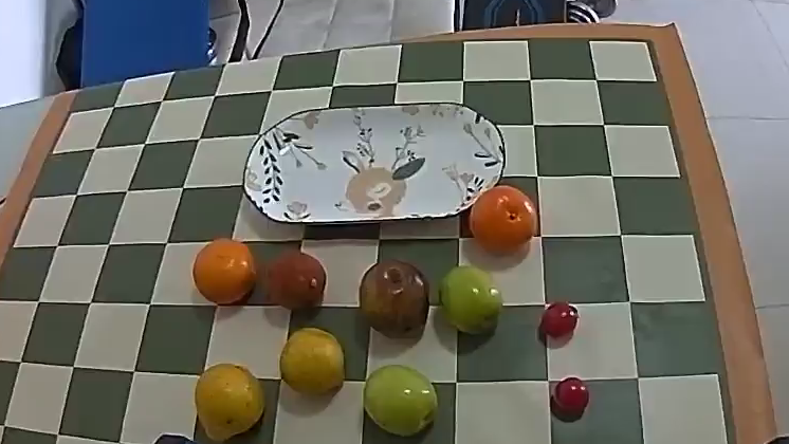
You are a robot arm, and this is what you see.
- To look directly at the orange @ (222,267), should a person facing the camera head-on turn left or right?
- right
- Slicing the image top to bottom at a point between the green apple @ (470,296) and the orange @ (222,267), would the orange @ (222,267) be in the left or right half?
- left
